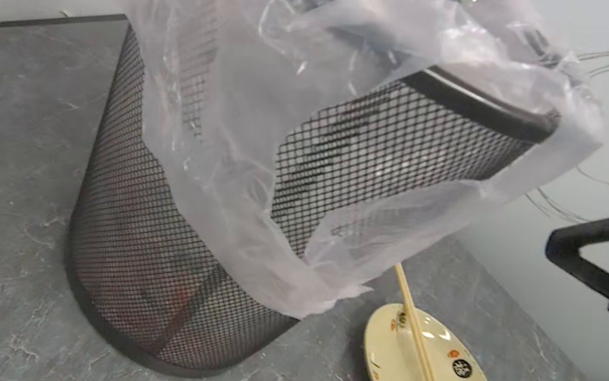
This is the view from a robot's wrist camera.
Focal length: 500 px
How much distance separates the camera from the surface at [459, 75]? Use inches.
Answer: It's roughly 7.2in from the lens.
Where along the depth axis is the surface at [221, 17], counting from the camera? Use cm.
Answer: The surface at [221, 17] sits about 17.4cm away.
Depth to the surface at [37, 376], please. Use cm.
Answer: Close to 29.2cm.
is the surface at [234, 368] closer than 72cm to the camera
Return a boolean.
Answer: True
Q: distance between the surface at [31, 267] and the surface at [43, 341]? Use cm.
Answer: Roughly 5.6cm in a straight line.
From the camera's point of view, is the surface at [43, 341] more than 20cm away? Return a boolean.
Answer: True
